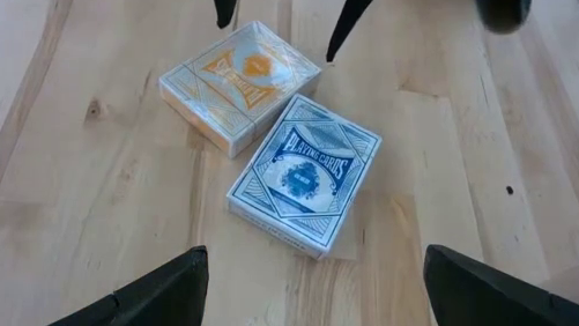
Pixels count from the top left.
Query: What three-part shift, in the hand's frame, reaches the orange card pack at [239, 82]? Round it. Reply in plain English.
Result: 4 cm left, 4 cm up and 16 cm forward from the fingertips.
Query: Distance from the jaw tips to the blue card pack at [307, 175] along the approach axis? Round it. Reply in plain English.
Result: 12 cm forward.
